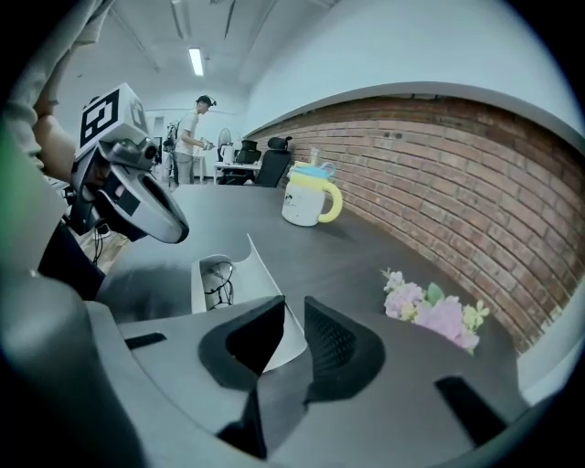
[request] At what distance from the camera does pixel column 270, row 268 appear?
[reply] Around 0.225 m.
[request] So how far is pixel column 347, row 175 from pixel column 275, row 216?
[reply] About 0.641 m.
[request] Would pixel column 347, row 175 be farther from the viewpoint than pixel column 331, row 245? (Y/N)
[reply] Y
